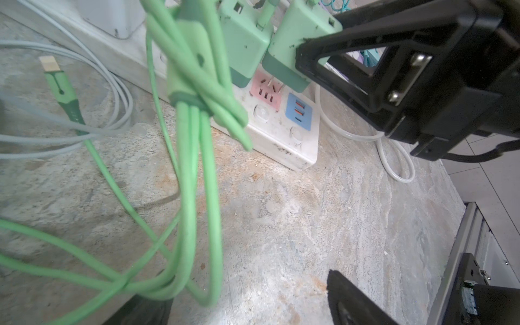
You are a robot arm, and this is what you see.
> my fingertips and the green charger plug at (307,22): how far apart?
147 millimetres
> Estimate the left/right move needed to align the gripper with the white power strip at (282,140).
right by 32 millimetres
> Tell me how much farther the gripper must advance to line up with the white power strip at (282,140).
109 millimetres
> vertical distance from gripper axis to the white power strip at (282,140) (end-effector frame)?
up by 35 millimetres
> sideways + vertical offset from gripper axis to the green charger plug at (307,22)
right by 38 millimetres, then up by 116 millimetres
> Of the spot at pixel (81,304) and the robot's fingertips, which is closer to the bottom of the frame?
the spot at pixel (81,304)
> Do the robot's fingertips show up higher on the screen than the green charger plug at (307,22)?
no
